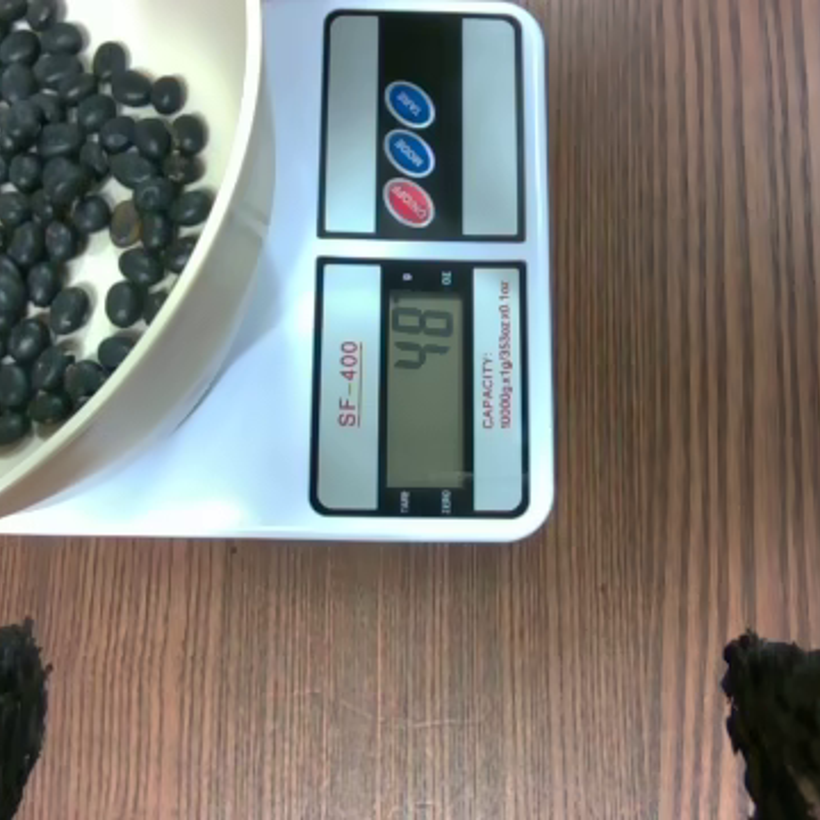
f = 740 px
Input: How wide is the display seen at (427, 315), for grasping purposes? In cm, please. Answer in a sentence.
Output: Edge to edge, the display seen at (427, 315) spans 2.0 cm.
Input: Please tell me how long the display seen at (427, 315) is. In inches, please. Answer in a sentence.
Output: Measured along its longest side, the display seen at (427, 315) is about 2.0 in.
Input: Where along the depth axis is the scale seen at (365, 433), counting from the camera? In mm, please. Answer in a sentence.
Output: The scale seen at (365, 433) is at a depth of 191 mm.
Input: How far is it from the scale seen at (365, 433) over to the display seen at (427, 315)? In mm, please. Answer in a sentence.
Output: The scale seen at (365, 433) and the display seen at (427, 315) sit about 35 mm from each other.
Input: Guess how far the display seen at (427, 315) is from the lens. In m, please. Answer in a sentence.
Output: From the lens, the display seen at (427, 315) is about 0.196 m away.
